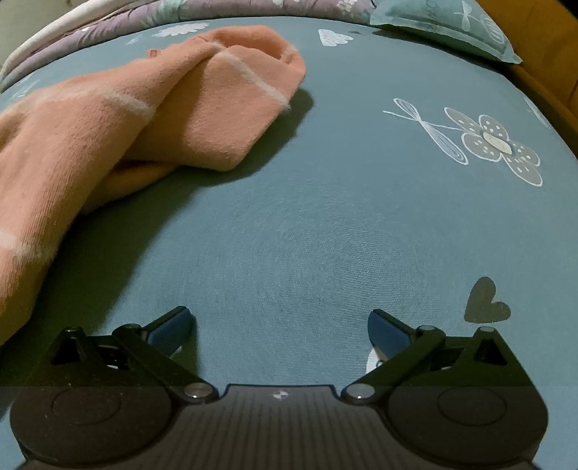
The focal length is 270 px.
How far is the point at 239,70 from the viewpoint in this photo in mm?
178

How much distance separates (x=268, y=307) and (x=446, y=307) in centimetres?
10.6

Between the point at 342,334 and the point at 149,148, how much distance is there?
16.7 cm

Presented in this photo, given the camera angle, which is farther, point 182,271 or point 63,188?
point 182,271

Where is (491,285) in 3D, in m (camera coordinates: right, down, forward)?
(0.141, 0.033, 0.149)

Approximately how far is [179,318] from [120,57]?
60.3cm

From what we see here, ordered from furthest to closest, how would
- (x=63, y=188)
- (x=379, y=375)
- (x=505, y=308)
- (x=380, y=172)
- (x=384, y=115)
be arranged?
(x=384, y=115)
(x=380, y=172)
(x=505, y=308)
(x=63, y=188)
(x=379, y=375)

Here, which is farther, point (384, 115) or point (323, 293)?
point (384, 115)

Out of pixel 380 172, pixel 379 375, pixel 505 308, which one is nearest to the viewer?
pixel 379 375

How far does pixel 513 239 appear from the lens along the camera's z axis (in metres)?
0.173

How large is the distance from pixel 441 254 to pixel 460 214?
1.91 inches

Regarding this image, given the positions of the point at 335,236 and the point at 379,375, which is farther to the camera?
the point at 335,236

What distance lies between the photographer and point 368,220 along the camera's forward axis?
0.580 ft

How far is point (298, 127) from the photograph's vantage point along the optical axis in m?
0.234

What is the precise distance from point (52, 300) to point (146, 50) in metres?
0.530

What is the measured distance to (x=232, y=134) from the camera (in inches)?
7.09

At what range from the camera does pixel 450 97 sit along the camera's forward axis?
0.318 meters

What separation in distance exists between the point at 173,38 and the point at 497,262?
2.236ft

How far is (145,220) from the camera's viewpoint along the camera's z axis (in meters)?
0.171

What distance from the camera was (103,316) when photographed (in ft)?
0.430

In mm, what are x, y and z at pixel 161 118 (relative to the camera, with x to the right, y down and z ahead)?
(-83, -78, 155)

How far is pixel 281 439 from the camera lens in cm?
4.1

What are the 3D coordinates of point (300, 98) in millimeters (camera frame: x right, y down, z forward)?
(14, -146, 267)
